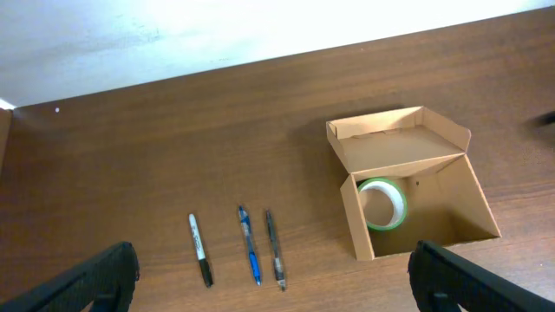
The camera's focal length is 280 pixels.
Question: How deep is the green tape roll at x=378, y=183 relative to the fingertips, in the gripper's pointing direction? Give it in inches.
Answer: Looks like 14.0 in.

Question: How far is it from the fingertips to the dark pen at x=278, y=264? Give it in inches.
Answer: The dark pen at x=278, y=264 is 17.1 in away.

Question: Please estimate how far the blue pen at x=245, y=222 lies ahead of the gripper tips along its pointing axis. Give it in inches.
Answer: 13.8 in ahead.

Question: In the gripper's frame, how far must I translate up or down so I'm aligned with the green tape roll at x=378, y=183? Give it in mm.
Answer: It's 188 mm down in the gripper's frame.

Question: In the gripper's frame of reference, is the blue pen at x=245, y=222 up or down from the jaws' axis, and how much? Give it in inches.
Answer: The gripper should go 10.7 in down.

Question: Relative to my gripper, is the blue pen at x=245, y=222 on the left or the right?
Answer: Left, I think.

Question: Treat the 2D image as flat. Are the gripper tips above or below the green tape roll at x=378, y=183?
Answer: In the 2D image, the gripper tips are below the green tape roll at x=378, y=183.

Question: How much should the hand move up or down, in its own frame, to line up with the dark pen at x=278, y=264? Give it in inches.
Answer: Move 12.6 in down.

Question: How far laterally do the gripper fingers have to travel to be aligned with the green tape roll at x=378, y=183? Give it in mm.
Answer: From here, 175 mm right.

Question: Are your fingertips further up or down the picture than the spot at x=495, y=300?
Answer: In the picture, the fingertips appear further up.

